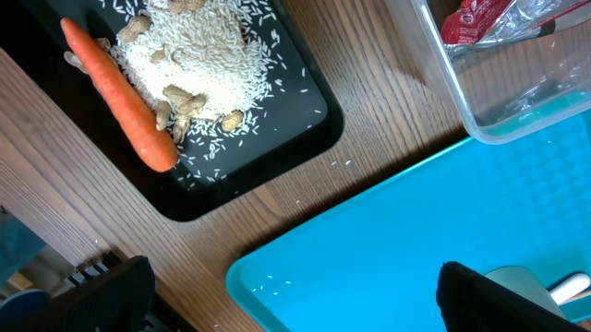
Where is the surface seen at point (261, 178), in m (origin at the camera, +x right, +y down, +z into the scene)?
(-0.032, 0.011, 0.280)

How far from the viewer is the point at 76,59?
0.240 m

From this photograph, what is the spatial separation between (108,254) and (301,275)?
0.749 feet

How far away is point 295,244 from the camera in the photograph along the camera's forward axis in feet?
1.104

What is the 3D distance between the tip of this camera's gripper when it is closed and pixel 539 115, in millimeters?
183

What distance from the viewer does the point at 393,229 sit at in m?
0.325

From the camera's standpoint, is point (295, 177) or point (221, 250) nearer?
point (295, 177)

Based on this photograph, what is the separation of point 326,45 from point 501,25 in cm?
12.3

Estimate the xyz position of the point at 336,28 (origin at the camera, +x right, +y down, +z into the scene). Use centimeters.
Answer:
(3.2, -11.2, 24.0)

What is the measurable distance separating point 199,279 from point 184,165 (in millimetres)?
159

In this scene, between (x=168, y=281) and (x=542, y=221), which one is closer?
(x=542, y=221)

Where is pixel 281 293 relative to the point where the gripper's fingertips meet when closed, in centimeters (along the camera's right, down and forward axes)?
(-1.8, 12.4, 27.5)

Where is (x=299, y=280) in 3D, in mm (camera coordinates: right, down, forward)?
(4, 137, 360)

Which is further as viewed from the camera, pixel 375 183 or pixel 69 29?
pixel 375 183

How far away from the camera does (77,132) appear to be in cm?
28.3

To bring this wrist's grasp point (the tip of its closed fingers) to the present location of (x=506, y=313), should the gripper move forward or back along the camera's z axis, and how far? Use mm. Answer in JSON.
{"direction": "back", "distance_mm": 29}

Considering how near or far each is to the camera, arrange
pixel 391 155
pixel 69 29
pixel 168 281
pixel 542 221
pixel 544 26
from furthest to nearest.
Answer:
pixel 168 281 → pixel 542 221 → pixel 391 155 → pixel 69 29 → pixel 544 26

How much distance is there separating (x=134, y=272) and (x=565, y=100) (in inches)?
9.58

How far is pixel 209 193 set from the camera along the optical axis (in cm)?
30.1

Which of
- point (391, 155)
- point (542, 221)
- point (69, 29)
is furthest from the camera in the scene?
point (542, 221)

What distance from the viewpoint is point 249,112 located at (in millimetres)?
269

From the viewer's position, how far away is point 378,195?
0.307 metres

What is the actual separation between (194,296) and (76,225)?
16.1 cm

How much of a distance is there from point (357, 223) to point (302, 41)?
0.192 meters

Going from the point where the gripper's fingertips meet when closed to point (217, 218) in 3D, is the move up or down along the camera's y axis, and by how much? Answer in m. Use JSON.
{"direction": "down", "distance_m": 0.022}

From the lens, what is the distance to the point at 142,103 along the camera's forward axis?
9.98 inches

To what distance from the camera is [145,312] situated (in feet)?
0.305
